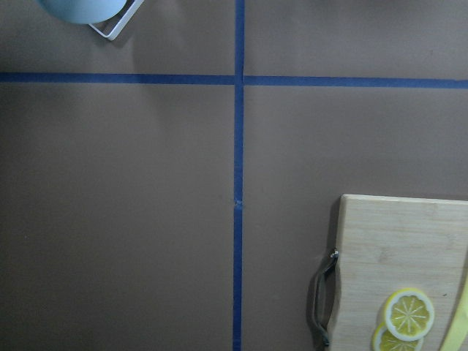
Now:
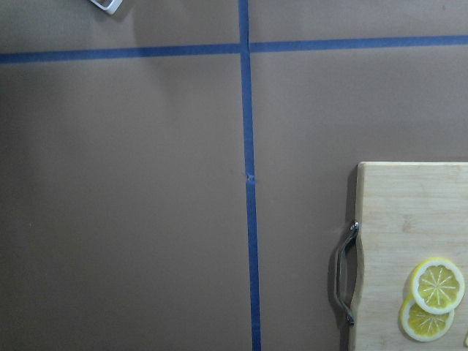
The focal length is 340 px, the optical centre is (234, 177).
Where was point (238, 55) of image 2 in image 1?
[232, 86]
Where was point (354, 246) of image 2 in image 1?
[333, 272]
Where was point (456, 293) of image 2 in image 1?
[426, 322]
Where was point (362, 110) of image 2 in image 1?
[348, 145]
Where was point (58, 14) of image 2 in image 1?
[59, 37]
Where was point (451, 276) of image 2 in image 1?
[422, 305]
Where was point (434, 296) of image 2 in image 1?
[405, 324]
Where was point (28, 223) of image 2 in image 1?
[22, 236]
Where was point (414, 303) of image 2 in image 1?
[386, 330]
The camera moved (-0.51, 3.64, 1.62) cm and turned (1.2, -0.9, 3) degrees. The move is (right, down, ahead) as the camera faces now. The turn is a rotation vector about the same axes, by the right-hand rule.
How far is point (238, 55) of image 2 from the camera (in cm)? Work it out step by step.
Match in image 1: (232, 86)
Lens distortion: small
With the camera's turn undone = (232, 86) rotated by (-1.2, 0.9, -3) degrees = (233, 94)
Disparity in y = 94 - 55 = 39 px
Pixels from centre = 94 - 177 = -83 px
Depth = (focal length * move down - pixels from centre * move ahead) / disparity = (340 * 3.64 - (-83) * 1.62) / 39 = (1237.6 - (-134.46)) / 39 = 1372.06 / 39 = 35.2 cm
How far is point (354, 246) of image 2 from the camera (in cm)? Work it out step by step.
Match in image 1: (333, 272)
Lens distortion: small
With the camera's turn undone = (333, 272) rotated by (-1.2, 0.9, -3) degrees = (345, 275)
Disparity in y = 275 - 246 = 29 px
Pixels from centre = 275 - 177 = 98 px
Depth = (focal length * move down - pixels from centre * move ahead) / disparity = (340 * 3.64 - 98 * 1.62) / 29 = (1237.6 - 158.76) / 29 = 1078.84 / 29 = 37.2 cm
